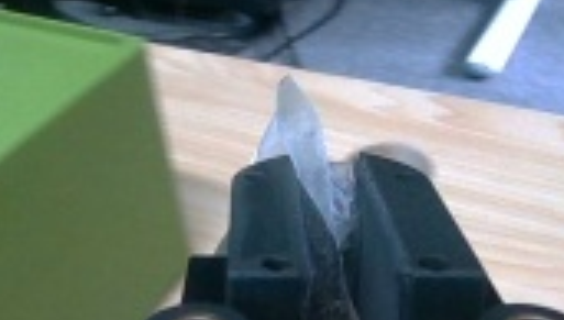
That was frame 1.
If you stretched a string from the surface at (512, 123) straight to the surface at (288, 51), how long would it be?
133.7 cm
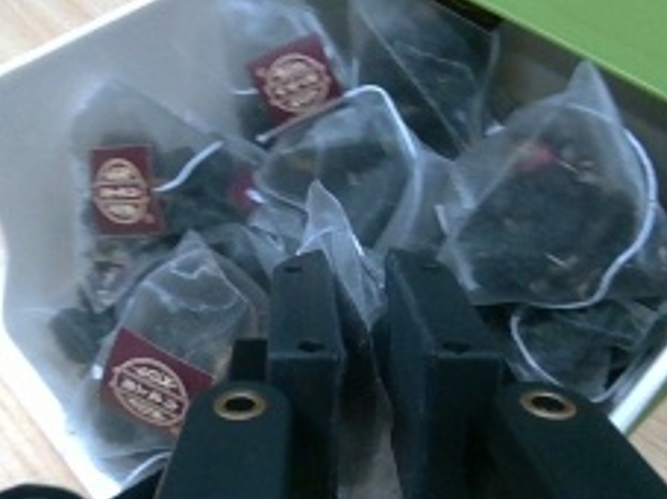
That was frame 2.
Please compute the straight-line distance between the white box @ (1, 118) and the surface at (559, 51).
12.0 cm
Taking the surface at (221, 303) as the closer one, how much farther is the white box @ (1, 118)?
2.9 cm
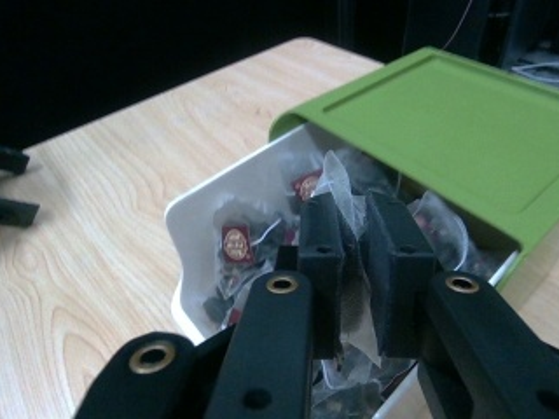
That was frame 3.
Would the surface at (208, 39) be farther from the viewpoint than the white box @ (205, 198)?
Yes
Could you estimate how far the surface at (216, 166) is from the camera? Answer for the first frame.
42.9 cm
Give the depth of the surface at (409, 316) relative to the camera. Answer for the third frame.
7.7 cm
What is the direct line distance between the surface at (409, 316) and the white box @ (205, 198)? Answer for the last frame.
14.4 cm
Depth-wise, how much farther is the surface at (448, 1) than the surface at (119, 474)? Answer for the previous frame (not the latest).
2.6 cm
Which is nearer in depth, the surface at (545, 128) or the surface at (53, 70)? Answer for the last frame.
The surface at (545, 128)
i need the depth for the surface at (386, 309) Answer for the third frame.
7.7 cm
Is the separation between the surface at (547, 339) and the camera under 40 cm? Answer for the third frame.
Yes
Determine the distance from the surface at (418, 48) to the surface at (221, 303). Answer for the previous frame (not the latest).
7.5 cm
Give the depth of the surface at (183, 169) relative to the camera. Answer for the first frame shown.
42.7 cm
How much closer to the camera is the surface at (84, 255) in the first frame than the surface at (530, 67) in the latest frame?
135.9 cm
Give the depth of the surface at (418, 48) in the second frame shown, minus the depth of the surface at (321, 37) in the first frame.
-163.6 cm
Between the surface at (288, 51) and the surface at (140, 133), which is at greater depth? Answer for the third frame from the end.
The surface at (288, 51)
